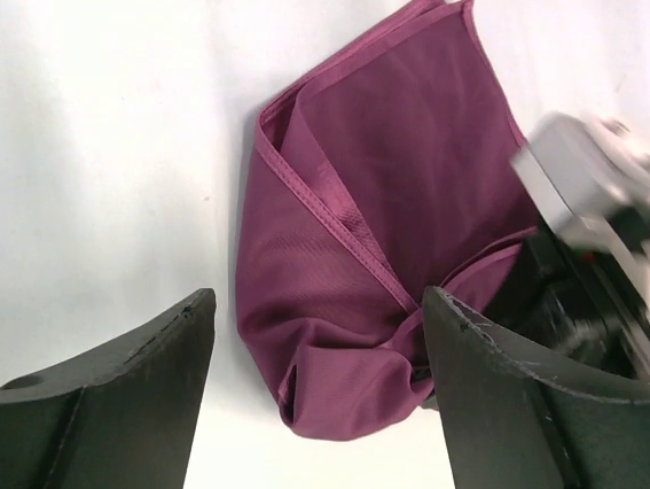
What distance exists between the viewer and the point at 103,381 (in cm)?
7.5

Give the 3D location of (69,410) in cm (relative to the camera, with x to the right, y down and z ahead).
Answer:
(-3.7, 2.4, 6.4)

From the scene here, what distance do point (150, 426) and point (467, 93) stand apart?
0.991 feet

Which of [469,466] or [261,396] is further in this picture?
[261,396]

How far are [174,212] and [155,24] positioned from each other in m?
0.09

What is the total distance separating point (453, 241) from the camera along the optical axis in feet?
1.00

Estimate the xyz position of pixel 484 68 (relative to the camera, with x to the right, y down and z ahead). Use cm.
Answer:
(11.8, -13.0, 33.0)

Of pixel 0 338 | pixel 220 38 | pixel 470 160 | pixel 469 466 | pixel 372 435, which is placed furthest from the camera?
pixel 470 160

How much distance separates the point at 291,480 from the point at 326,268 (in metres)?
0.11

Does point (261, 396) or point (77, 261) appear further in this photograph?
point (261, 396)

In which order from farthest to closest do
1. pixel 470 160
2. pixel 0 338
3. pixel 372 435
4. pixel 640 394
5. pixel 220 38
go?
1. pixel 470 160
2. pixel 372 435
3. pixel 220 38
4. pixel 0 338
5. pixel 640 394

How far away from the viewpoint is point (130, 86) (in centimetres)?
20.3

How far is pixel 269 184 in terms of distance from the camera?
0.23m

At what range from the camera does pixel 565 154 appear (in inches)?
6.01

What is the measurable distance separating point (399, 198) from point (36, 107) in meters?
0.20

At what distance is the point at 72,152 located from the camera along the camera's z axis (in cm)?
18.9

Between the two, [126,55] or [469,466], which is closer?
[469,466]

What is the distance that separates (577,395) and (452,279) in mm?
231

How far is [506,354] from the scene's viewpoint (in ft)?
0.29

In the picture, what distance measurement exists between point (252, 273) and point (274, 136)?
7.4 cm

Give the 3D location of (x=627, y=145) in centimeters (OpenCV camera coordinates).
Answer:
(10.1, -3.3, 14.9)

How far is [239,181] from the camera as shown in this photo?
227 millimetres

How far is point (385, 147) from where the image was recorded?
0.28 metres
